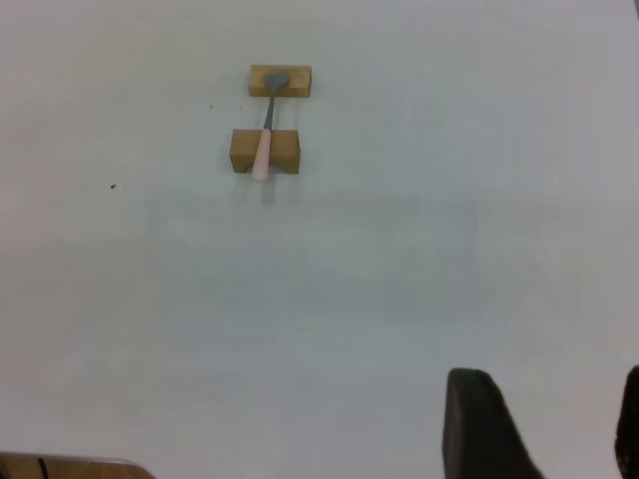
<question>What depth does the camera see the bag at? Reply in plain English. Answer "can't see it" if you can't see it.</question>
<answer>can't see it</answer>
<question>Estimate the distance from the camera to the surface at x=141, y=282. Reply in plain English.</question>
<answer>The distance from the camera to the surface at x=141, y=282 is 51.9 centimeters.</answer>
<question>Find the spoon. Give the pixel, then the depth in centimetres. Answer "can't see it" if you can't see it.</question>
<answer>x=266, y=140, 55.5 centimeters</answer>
